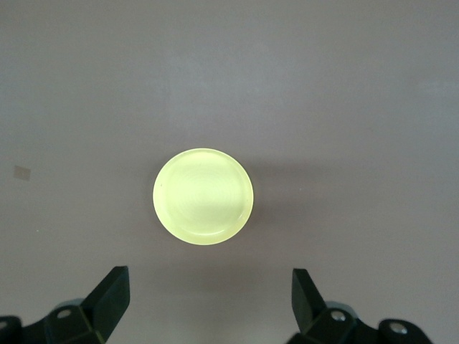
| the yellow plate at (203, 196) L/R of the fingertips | left |
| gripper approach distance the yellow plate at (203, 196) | 14 inches |
